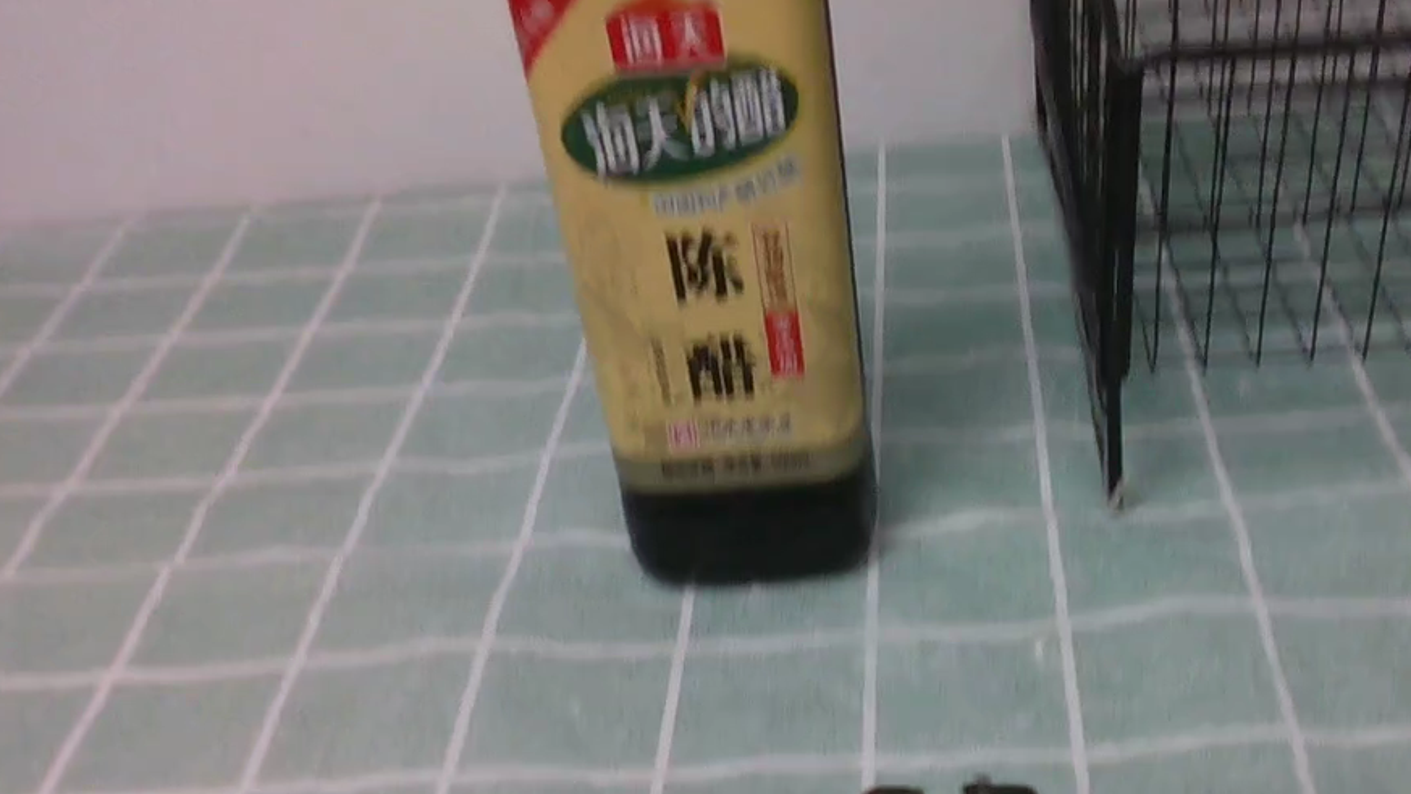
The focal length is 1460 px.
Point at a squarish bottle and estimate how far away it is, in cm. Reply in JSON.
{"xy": [669, 16], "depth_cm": 28.5}
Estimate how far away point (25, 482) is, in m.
0.426
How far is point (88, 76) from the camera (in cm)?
53.5
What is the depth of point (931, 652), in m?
0.358
